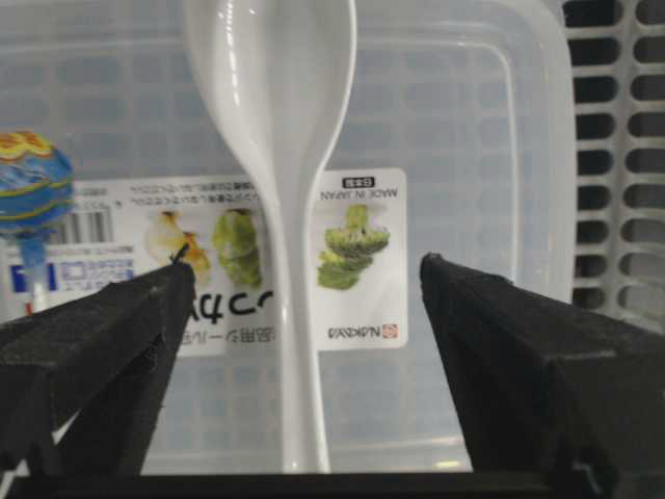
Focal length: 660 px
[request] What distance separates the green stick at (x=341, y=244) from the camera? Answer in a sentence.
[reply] I can't tell, because I don't see any green stick.
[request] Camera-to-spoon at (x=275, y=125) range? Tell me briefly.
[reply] Roughly 17.6cm.
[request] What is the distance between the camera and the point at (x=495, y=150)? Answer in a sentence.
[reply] It's about 18.9cm away.
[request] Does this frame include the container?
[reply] Yes.
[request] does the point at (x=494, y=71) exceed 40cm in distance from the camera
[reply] No.
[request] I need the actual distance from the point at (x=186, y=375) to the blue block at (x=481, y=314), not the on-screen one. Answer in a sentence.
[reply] I can't see the blue block here.
